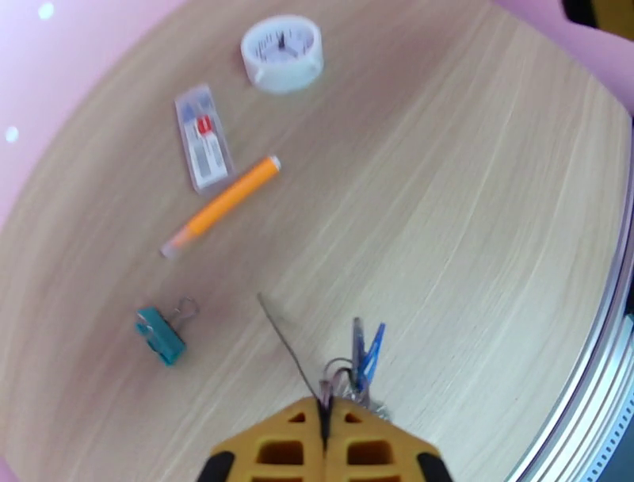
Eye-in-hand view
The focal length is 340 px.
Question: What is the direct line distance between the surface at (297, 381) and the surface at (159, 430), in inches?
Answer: 5.9 inches

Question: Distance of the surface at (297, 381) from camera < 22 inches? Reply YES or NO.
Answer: YES

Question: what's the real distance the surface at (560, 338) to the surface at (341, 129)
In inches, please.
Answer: 11.8 inches

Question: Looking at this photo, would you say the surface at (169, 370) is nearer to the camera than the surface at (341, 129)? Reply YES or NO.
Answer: YES

